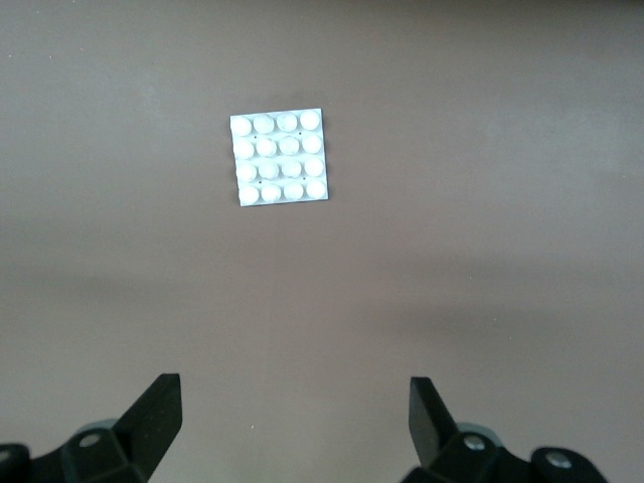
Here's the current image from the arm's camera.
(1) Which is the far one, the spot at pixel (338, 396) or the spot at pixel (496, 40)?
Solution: spot at pixel (338, 396)
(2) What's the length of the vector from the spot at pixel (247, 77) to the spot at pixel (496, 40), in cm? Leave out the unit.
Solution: 34.8
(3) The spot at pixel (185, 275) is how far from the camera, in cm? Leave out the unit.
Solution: 58.9
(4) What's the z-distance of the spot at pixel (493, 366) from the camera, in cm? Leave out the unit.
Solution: 61.7
